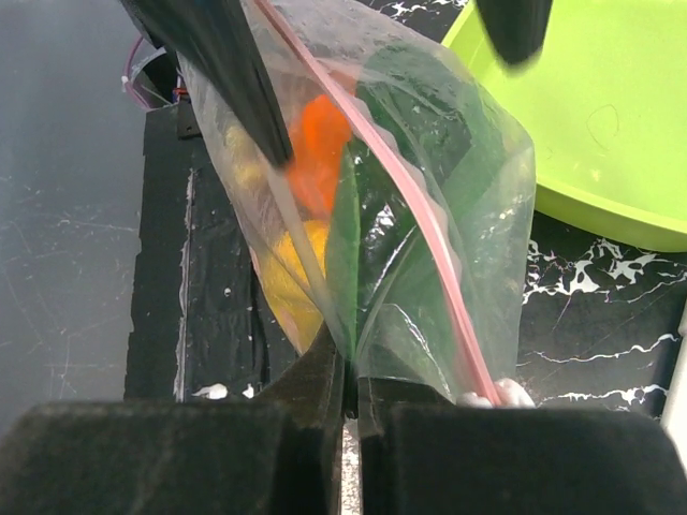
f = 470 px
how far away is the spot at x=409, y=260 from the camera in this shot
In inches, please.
4.1
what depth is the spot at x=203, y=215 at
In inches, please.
18.6
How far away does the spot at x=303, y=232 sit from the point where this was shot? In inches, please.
4.8
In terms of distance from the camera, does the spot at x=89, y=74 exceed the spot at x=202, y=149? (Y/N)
Y
